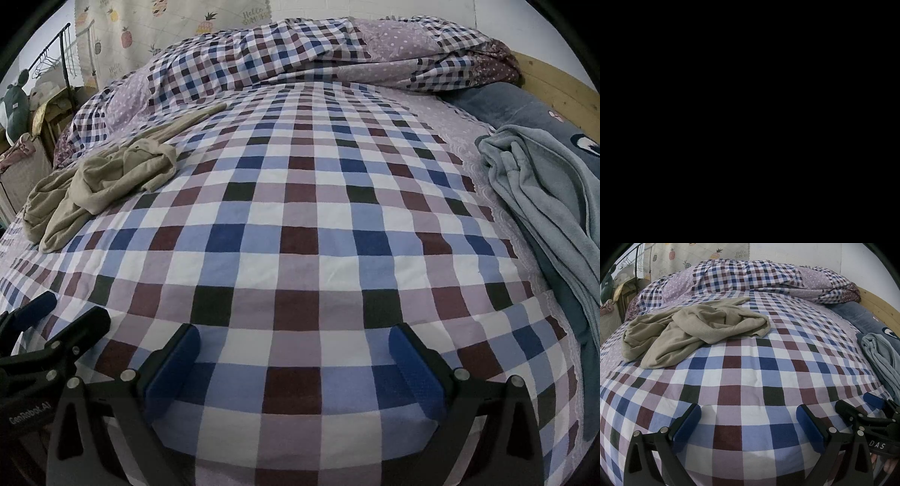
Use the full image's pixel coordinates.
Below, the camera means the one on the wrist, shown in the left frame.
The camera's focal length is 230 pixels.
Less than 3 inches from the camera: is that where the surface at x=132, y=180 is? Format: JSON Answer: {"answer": false}
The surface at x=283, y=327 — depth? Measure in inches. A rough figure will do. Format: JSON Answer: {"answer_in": 4}
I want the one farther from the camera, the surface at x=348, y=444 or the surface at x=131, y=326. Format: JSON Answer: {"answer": "surface at x=131, y=326"}
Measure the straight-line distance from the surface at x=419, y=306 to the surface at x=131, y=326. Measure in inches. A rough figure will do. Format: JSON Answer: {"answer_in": 7}
